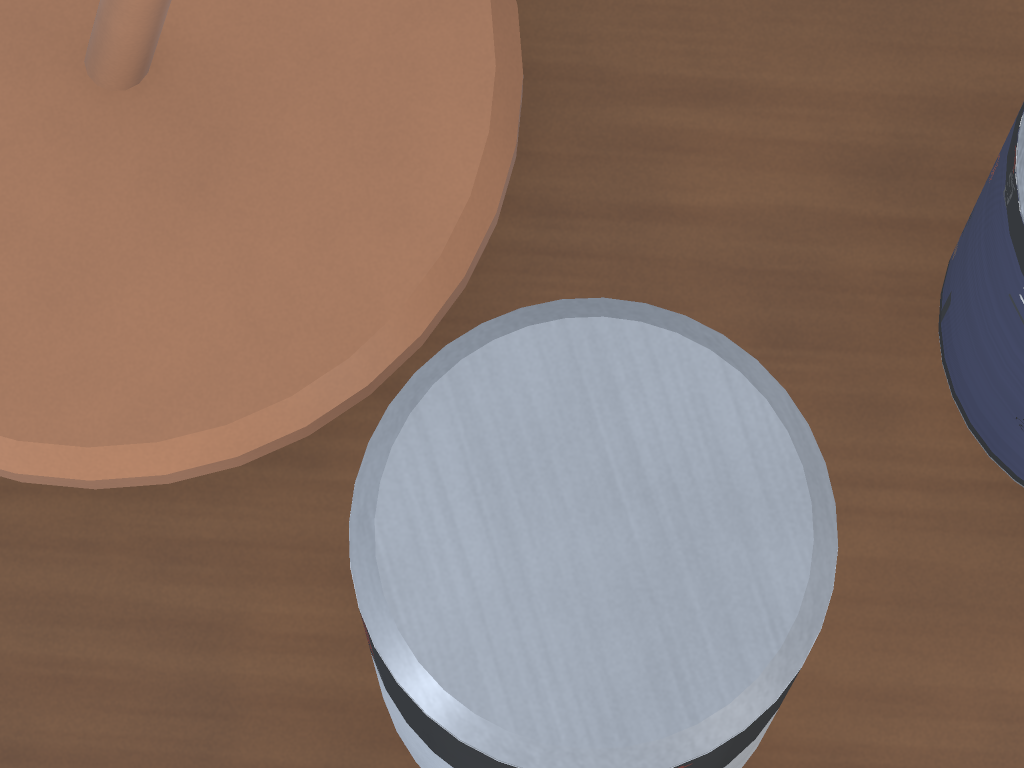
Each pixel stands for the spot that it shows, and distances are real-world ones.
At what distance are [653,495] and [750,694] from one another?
0.033m

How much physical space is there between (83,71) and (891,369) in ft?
0.518

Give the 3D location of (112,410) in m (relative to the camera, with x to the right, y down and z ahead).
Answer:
(-0.071, 0.005, 0.618)

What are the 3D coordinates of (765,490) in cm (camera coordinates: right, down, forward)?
(3.8, 1.6, 52.1)

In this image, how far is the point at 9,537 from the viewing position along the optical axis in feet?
2.072

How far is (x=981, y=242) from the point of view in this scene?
22.70 inches

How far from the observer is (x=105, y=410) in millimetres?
618

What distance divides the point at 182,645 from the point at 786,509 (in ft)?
0.490

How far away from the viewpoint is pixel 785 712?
62.4 cm

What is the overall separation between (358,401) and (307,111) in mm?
54

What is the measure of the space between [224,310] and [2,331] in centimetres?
4.0

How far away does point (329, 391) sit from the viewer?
622 mm

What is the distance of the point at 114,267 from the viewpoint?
2.048 feet

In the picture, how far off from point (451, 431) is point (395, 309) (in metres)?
0.102

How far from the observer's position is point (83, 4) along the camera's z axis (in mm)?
636

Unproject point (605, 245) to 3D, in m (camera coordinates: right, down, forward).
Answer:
(0.017, -0.026, 0.644)

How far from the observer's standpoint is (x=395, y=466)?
1.713 feet

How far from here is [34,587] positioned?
62.9cm
